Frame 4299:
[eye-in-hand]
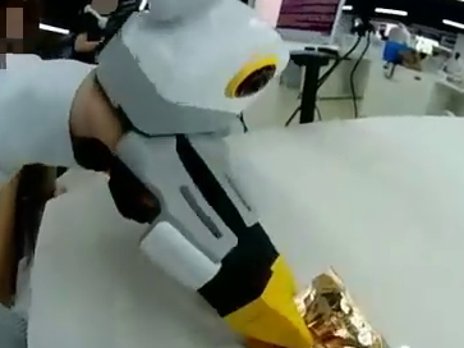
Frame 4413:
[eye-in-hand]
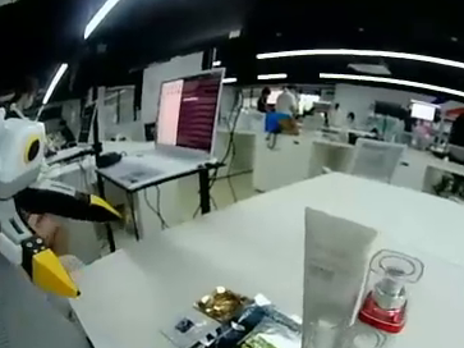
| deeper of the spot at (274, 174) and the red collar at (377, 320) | the spot at (274, 174) |
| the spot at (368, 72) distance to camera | 4725 millimeters |
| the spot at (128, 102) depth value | 4779 millimeters |
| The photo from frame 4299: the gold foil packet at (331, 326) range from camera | 113 millimeters |
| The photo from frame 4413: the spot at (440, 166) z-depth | 1932 millimeters |
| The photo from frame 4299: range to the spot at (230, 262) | 105 millimeters |
